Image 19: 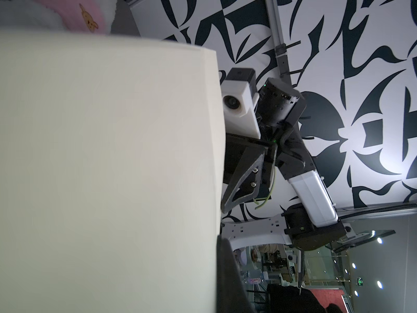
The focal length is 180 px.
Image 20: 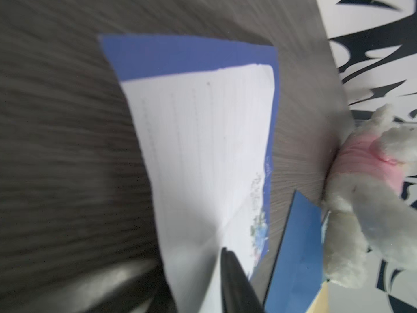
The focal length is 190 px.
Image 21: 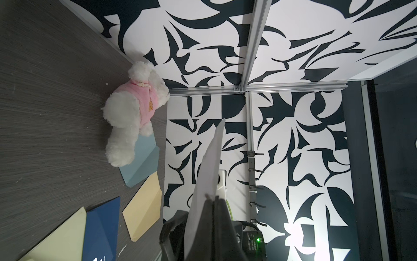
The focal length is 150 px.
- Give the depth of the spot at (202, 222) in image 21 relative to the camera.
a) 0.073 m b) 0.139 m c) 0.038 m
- a) 0.073 m
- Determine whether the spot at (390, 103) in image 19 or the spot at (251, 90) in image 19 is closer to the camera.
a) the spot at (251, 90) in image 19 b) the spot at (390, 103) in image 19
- a) the spot at (251, 90) in image 19
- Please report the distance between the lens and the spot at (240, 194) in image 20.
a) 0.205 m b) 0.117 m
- b) 0.117 m
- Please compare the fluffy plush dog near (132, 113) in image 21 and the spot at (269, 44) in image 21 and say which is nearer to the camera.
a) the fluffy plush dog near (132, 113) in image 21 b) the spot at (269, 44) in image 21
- a) the fluffy plush dog near (132, 113) in image 21
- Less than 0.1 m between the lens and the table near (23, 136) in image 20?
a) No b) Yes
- b) Yes
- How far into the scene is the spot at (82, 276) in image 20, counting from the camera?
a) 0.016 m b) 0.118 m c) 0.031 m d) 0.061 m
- d) 0.061 m
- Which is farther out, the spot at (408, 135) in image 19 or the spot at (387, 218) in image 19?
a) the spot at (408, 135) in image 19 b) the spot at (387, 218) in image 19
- b) the spot at (387, 218) in image 19
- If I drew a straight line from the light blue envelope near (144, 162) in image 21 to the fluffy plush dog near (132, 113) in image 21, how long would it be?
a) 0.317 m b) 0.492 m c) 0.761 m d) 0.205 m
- a) 0.317 m
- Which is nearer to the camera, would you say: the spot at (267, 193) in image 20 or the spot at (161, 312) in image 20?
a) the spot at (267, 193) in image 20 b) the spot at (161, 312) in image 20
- b) the spot at (161, 312) in image 20
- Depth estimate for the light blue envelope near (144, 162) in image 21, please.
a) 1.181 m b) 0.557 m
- b) 0.557 m
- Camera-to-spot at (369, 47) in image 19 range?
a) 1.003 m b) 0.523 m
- b) 0.523 m
